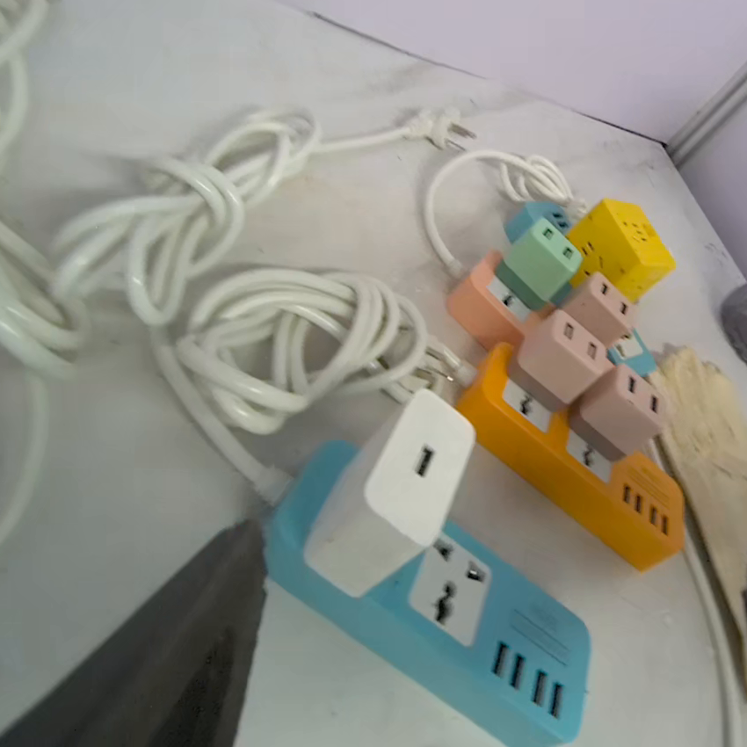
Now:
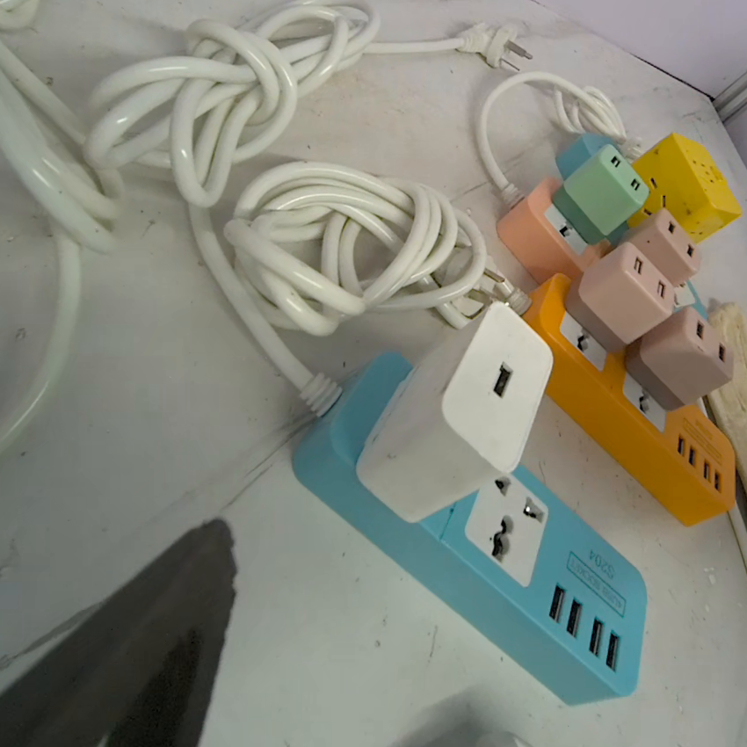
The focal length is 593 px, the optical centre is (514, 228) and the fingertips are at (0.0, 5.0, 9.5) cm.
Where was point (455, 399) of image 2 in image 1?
[378, 484]
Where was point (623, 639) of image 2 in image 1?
[566, 687]
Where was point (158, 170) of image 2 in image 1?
[119, 295]
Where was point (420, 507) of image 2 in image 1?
[360, 583]
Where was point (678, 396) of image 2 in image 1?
[619, 448]
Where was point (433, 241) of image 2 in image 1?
[376, 328]
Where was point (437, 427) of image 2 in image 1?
[364, 511]
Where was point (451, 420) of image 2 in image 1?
[373, 504]
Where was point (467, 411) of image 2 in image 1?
[388, 494]
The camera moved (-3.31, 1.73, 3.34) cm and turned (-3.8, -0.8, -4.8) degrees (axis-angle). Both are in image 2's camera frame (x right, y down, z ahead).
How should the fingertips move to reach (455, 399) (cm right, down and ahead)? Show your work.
Same point in image 1: (378, 484)
Lens distortion: small
With the camera's turn undone = (378, 484) rotated by (3.8, 0.8, 4.8) degrees = (371, 426)
Shift in x = 371 − 455 = -84 px
Pixels from centre = 371 − 514 = -143 px
Depth = (focal length × move right − pixels from centre × move ahead) ÷ shift = (593 × (-3.31) − (-143) × 3.34) ÷ (-84) = (-1962.83 − (-477.62)) ÷ (-84) = -1485.21 ÷ (-84) = 17.7 cm
Right of the camera ≈ -1.8 cm
Down from the camera ≈ 4.8 cm
From the fingertips = (right, down, depth) − fingertips = (-1.8, 4.8, 17.7) − (0.0, 5.0, 9.5) = (-1.8, -0.2, 8.2) cm
Between the fingers? no
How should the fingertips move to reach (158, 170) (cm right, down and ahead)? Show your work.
Same point in image 1: (119, 295)
Lens distortion: small, but non-square pixels can throw off triangulation
Depth by eye ≈ 25.2 cm
Right of the camera ≈ -15.1 cm
Down from the camera ≈ -2.3 cm
From the fingertips = (right, down, depth) − fingertips = (-15.1, -2.3, 25.2) − (0.0, 5.0, 9.5) = (-15.1, -7.3, 15.7) cm
Between the fingers? no
